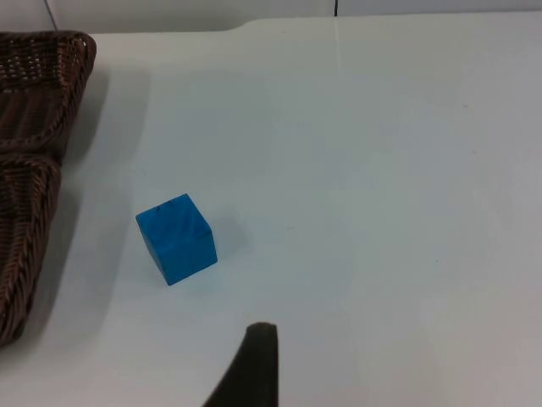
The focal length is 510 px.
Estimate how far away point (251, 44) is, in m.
0.685
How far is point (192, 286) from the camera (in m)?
0.452
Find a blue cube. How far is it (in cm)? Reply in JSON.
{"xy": [178, 235], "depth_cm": 42.6}
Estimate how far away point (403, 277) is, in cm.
45.0
